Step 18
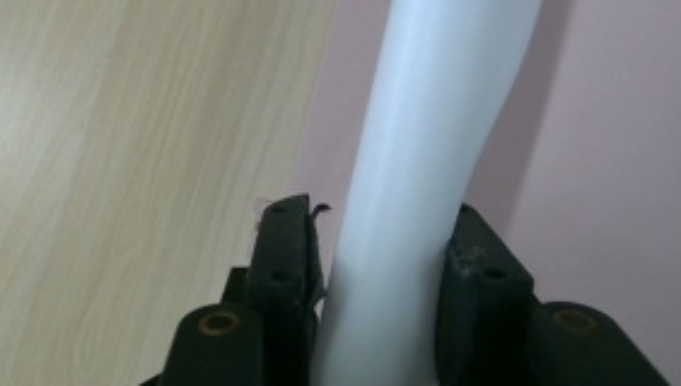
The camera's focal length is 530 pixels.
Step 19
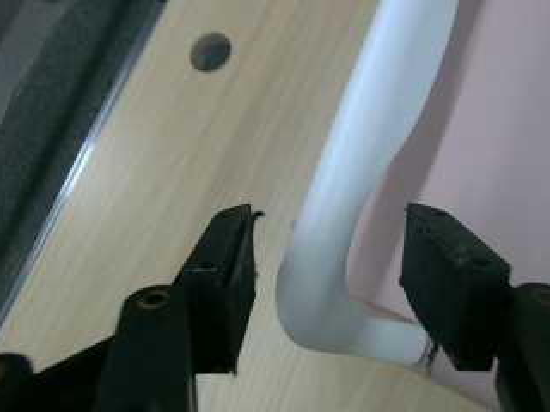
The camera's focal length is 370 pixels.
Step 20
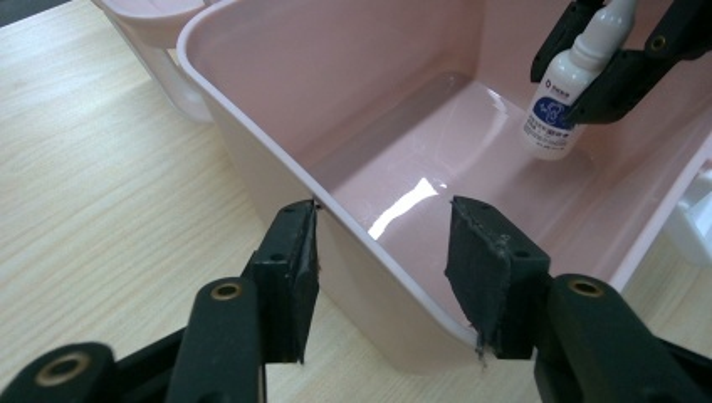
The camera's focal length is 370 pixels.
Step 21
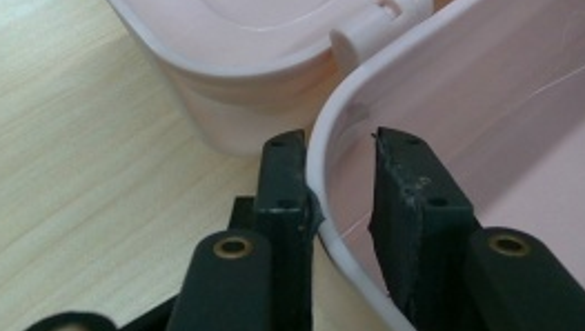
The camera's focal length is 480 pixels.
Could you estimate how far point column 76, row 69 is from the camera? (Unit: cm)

24.2

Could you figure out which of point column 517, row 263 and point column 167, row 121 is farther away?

point column 167, row 121

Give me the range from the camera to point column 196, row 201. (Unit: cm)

21.4

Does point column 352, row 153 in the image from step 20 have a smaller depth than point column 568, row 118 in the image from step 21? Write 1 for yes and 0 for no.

0

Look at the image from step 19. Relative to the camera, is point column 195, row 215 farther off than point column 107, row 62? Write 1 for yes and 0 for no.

0

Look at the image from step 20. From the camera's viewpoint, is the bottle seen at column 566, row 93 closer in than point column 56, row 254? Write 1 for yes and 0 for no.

1

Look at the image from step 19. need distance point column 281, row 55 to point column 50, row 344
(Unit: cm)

38.4

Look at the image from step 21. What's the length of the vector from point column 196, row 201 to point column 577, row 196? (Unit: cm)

16.4

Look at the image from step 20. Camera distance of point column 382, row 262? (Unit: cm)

8.2

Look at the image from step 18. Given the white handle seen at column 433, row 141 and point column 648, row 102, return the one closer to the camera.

white handle seen at column 433, row 141

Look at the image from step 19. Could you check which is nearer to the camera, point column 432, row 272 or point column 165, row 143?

point column 432, row 272

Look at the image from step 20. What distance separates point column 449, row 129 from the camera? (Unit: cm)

27.3

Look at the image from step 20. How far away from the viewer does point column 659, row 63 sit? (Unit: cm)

14.5

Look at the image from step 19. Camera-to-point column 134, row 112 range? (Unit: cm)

42.8

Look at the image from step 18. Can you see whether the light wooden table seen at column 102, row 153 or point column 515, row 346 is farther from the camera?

light wooden table seen at column 102, row 153

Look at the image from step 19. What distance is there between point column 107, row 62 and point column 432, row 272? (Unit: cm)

140.0

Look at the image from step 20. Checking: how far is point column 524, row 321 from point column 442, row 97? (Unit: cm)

24.4

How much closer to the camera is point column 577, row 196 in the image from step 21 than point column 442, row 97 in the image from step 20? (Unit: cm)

8.4

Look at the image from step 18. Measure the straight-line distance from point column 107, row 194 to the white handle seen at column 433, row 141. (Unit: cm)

28.7

